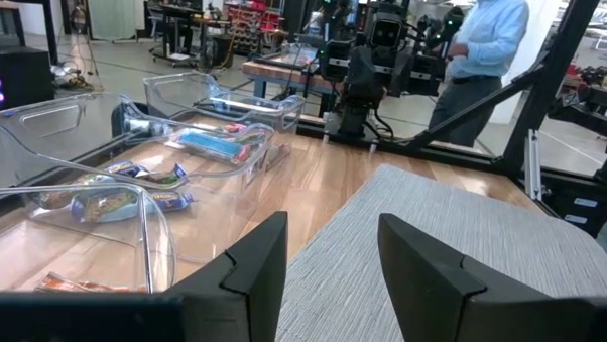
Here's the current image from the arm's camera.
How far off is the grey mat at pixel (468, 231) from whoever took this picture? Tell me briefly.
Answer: The distance between the lens and the grey mat at pixel (468, 231) is 460 mm.
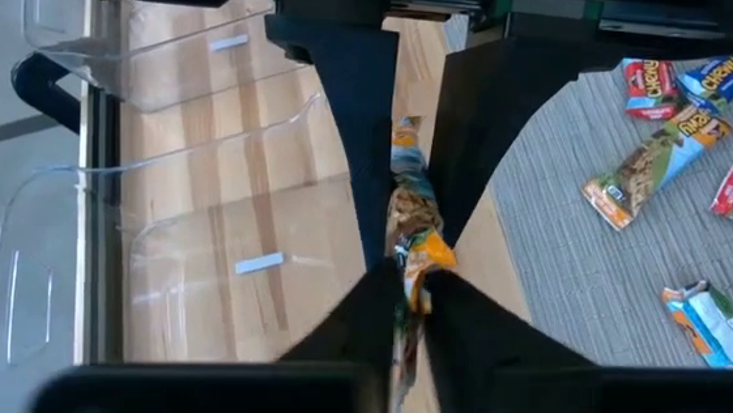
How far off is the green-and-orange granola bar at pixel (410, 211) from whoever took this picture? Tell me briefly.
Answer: The distance between the lens and the green-and-orange granola bar at pixel (410, 211) is 107 mm.
